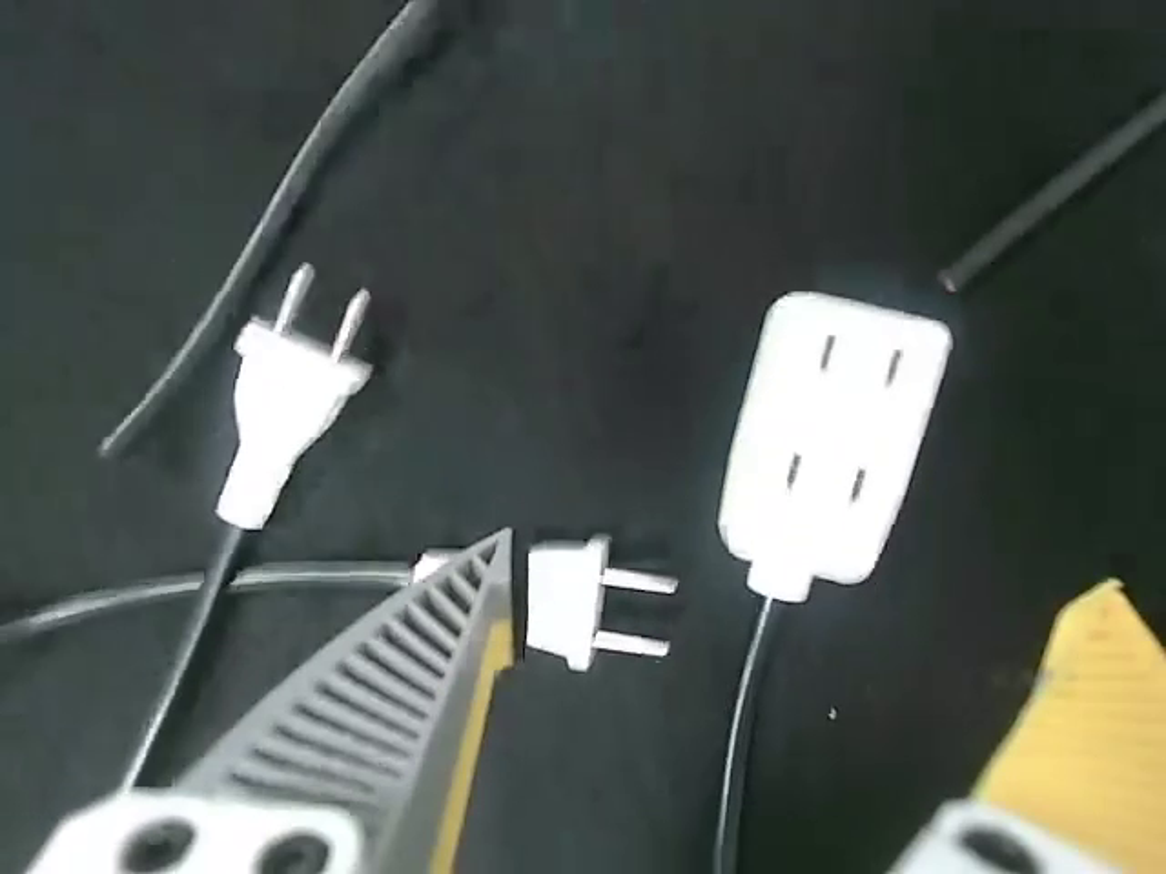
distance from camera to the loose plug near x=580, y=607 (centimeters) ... 16.2
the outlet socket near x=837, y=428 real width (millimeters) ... 31
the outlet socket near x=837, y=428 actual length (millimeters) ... 57
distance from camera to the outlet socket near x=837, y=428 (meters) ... 0.145
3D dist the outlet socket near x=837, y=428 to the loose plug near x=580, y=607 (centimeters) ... 5.9
